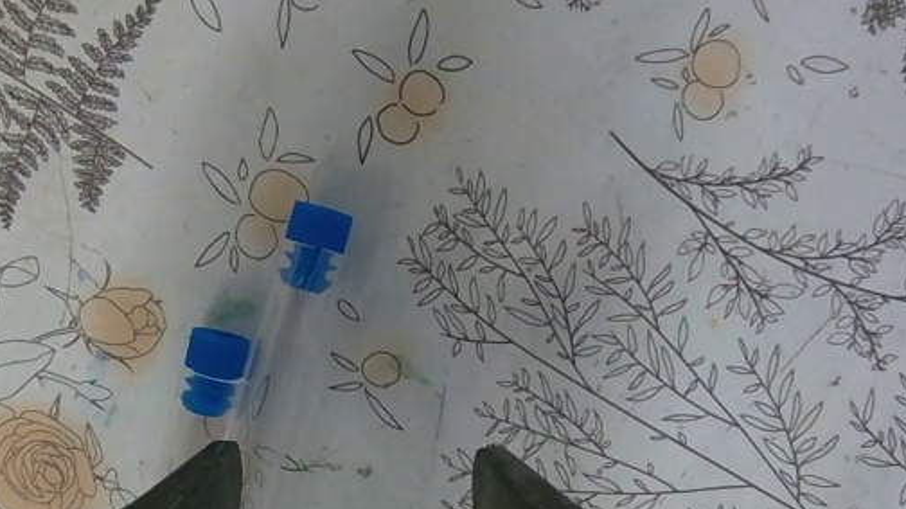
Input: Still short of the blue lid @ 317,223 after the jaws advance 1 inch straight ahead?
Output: yes
